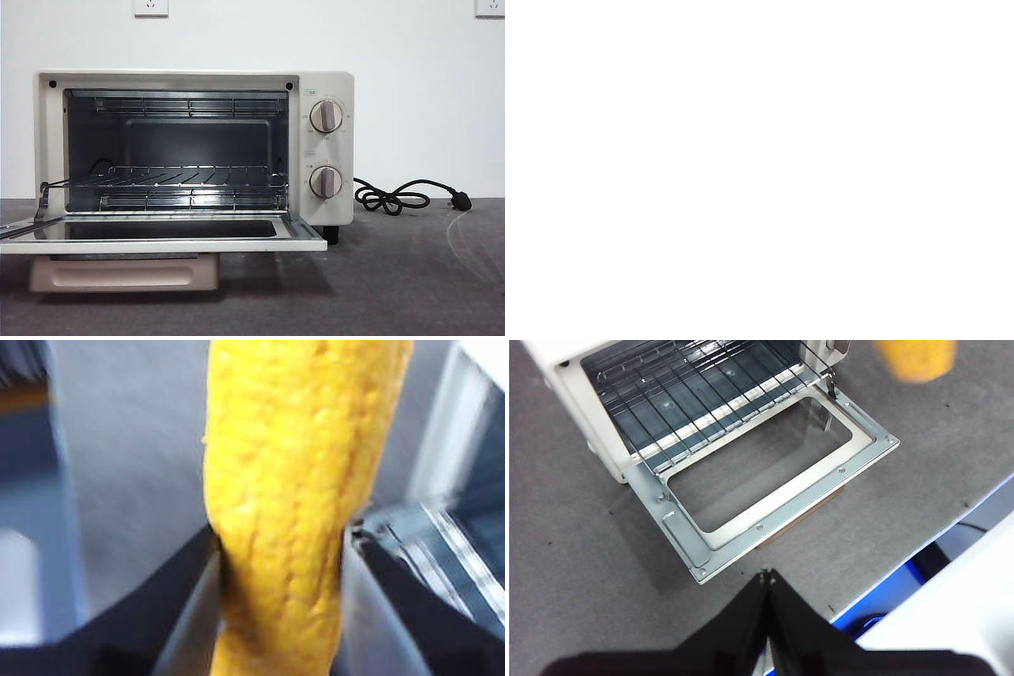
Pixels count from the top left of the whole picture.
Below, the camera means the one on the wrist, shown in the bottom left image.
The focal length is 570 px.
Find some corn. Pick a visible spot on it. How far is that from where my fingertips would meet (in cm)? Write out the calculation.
Where the fingertips would meet: at (283, 538), depth ≈ 13.4 cm
Corn: at (300, 444), depth ≈ 10.8 cm
Forward = object depth − fingertip depth = 10.8 − 13.4 = -2.6 cm
Right of the fingertips ≈ 0.3 cm
Down from the fingertips ≈ -2.3 cm
Straight-line distance = √(forward² + right² + down²) = √((-2.6)² + 0.3² + (-2.3)²) = 3.5 cm
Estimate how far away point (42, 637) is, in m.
0.417
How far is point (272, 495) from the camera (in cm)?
11.2
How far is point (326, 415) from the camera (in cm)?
10.6
